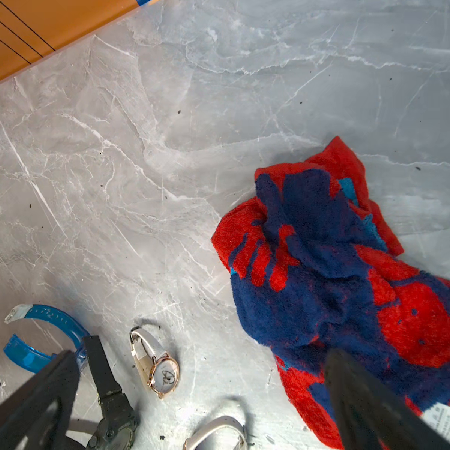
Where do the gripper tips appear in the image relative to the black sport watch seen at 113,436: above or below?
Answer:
Above
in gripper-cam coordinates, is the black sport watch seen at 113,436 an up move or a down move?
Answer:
Down
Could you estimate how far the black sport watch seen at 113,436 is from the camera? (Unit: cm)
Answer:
Approx. 22.8 centimeters
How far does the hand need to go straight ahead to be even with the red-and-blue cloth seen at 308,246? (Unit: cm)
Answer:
Approx. 10.0 centimeters
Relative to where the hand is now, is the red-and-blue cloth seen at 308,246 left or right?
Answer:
Right
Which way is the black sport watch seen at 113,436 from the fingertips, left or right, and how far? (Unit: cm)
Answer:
Left by 8.3 centimeters
